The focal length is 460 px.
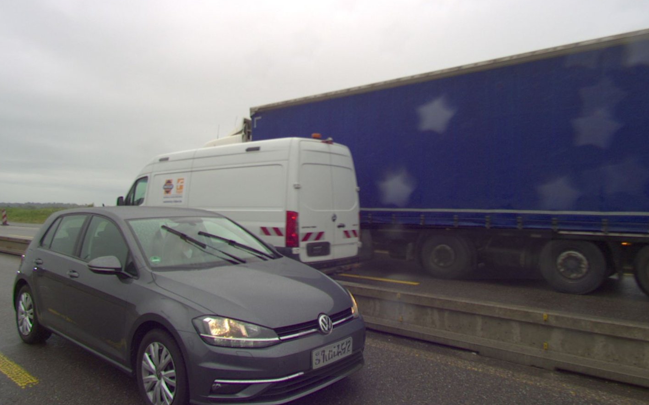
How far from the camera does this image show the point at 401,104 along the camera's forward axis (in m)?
9.49

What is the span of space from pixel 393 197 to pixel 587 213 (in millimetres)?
3455

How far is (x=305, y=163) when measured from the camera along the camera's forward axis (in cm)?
722

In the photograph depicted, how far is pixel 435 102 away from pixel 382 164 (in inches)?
132

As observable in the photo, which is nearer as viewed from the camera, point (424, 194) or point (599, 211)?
point (424, 194)

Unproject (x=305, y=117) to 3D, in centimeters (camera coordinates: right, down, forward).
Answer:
(-45, -203, 1116)

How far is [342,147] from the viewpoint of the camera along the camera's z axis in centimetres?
685

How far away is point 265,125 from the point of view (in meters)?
12.8

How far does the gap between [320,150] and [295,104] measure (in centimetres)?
465

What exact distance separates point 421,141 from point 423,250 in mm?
1599

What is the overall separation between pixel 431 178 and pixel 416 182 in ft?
1.47

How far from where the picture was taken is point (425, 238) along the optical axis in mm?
6714

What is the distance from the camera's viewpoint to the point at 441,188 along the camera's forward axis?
21.4 feet

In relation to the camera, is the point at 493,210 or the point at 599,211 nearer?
the point at 599,211

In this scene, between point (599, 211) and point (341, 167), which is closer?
point (341, 167)

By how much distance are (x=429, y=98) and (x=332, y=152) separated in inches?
126

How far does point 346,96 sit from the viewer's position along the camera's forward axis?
10434mm

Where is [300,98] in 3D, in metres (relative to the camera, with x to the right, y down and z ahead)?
(-0.59, -2.51, 11.27)

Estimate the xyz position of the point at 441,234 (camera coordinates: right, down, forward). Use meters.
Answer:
(1.83, 0.49, 7.30)

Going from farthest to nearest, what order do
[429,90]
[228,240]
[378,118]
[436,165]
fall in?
[378,118]
[429,90]
[436,165]
[228,240]

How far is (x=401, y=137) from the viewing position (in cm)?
652

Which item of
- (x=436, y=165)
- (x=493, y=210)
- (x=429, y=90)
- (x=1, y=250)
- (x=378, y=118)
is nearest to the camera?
(x=436, y=165)

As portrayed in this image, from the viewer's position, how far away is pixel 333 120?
10.6 m
